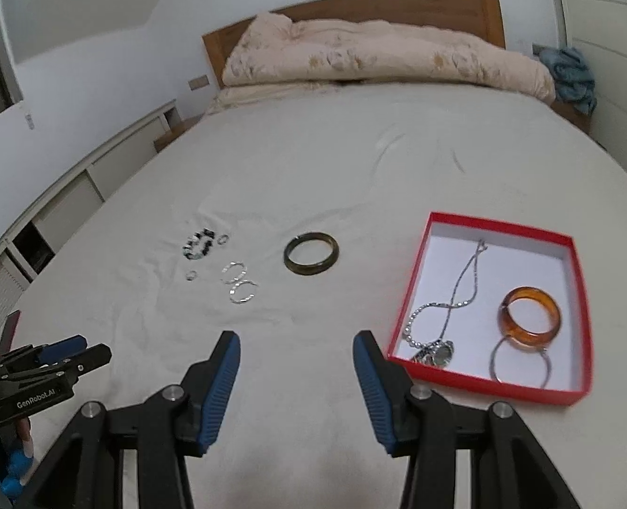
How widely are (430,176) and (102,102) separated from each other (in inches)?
70.06

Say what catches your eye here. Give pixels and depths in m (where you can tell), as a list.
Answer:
- amber bangle [529,318]
- silver necklace [456,302]
- red box [409,312]: 0.289 m
- dark olive bangle [311,253]
- thin hoop [521,363]

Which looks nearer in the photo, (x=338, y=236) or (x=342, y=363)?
(x=342, y=363)

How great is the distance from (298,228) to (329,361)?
0.743 ft

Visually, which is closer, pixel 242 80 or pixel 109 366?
pixel 109 366

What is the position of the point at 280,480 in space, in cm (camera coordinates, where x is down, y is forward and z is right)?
(19.0, 18.8, -2.5)

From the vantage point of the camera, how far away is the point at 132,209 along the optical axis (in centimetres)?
67.9

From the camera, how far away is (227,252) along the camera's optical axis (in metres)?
0.43

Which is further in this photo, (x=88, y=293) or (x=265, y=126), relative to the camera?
(x=265, y=126)

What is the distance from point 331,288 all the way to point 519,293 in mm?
223

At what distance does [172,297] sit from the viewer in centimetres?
38.0

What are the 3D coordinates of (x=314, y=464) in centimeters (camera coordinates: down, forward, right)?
(17.5, 19.6, 0.3)

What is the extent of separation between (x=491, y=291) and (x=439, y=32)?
143.9cm

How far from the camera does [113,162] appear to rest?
138.0 centimetres

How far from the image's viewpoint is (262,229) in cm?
45.7

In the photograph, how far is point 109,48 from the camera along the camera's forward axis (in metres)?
1.11

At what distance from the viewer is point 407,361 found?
0.22m

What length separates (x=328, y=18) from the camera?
1230 mm
